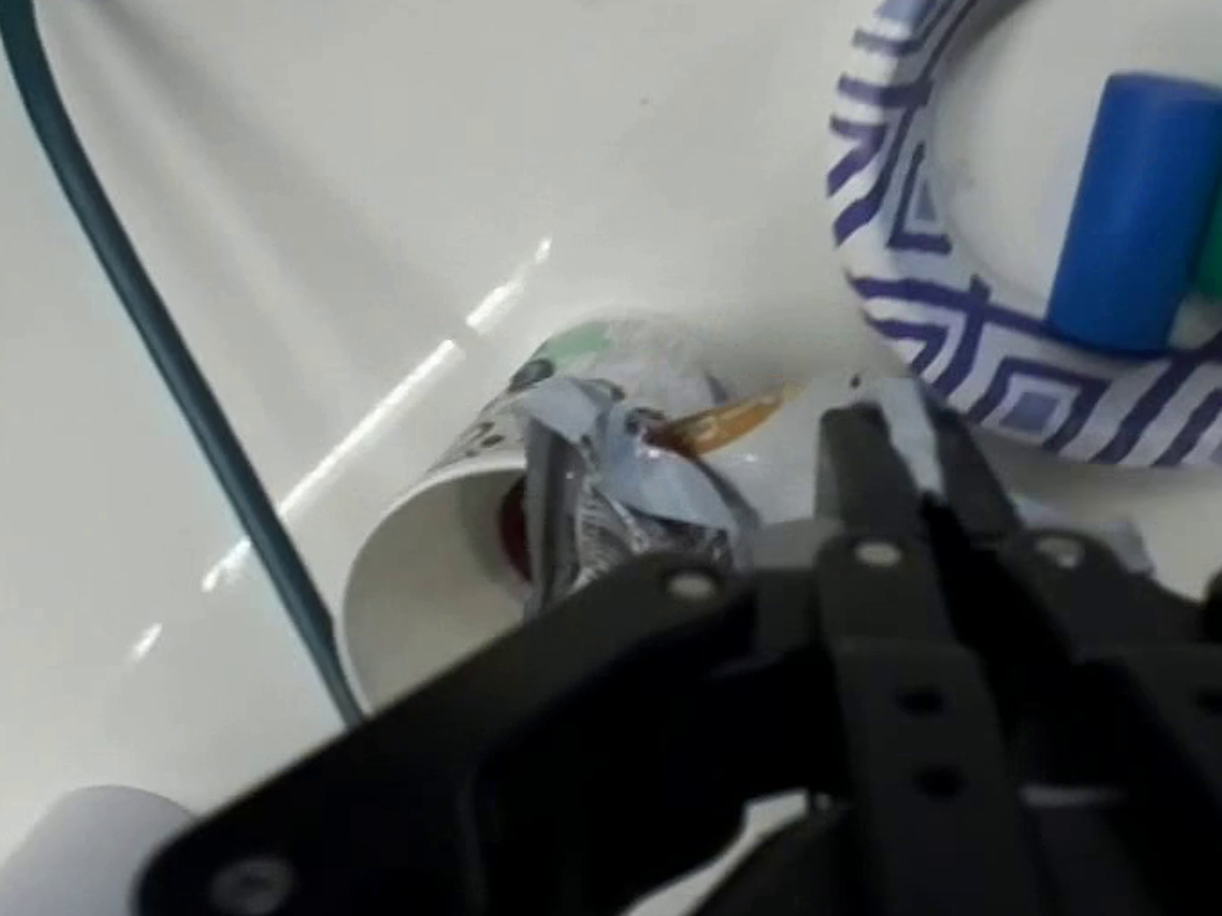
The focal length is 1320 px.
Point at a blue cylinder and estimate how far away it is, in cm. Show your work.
Pixel: (1163, 117)
Opposite edges: (1104, 349), (1177, 78)
Size in the image = √((1177 − 1104)² + (349 − 78)²) = 281 px
True size ≈ 6.4 cm
Distance from the camera = focal length × true size ÷ size in the image = 1320 × 6.4 ÷ 281 = 30.1 cm
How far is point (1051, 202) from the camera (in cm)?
32.6
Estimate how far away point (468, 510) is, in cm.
31.4
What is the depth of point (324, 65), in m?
0.336
